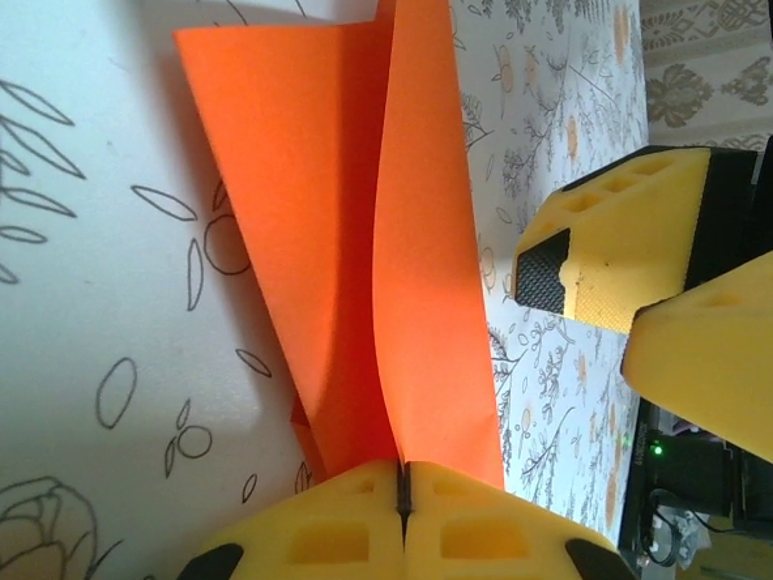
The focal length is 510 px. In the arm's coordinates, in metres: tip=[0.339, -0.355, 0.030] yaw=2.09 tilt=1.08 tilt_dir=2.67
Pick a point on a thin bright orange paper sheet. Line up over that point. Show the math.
Thin bright orange paper sheet: pixel (332, 123)
Where the gripper would land: (349, 476)
Error right in the picture ≈ -0.015 m
Error up in the picture ≈ 0.064 m
Picture right, in the arm's axes = (cos(yaw), sin(yaw)) = (cos(2.09), sin(2.09)) = (-0.496, 0.868)
Picture up, in the arm's axes = (-sin(yaw), cos(yaw)) = (-0.868, -0.496)
Move = error right * picture right + error up * picture up = -0.015 * (-0.496, 0.868) + 0.064 * (-0.868, -0.496) = (-0.048, -0.045) m
New position = tip + move = (0.339, -0.355) + (-0.048, -0.045) = (0.291, -0.400) m
Length of the move = sqrt((-0.048)^2 + (-0.045)^2) = 0.066 m
Lined up before the move (within 0.02 m)? 0.066 >= 0.02, so no
